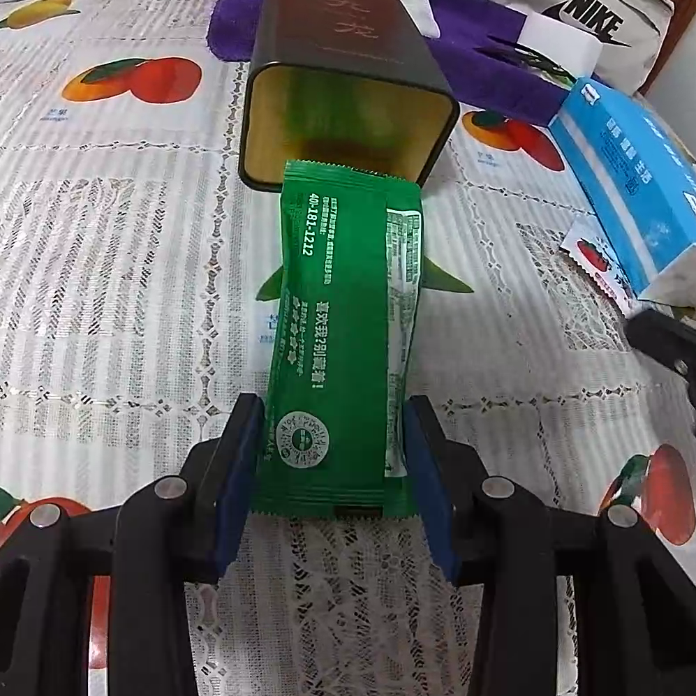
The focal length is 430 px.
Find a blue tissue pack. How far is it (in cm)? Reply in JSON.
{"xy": [671, 237], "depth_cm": 17.4}
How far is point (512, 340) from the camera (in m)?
0.16
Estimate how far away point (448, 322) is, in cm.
16.1
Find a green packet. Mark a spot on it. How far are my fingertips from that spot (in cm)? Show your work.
Where the fingertips would meet: pixel (331, 409), depth ≈ 13.1 cm
Green packet: pixel (333, 457), depth ≈ 11.5 cm
Forward = object depth - fingertip depth = 11.5 - 13.1 = -1.6 cm
Right of the fingertips ≈ 0.1 cm
Down from the fingertips ≈ 1.0 cm
Total distance = sqrt(forward^2 + right^2 + down^2) = sqrt((-1.6)^2 + 0.1^2 + 1.0^2) = 1.9 cm
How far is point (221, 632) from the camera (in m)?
0.09
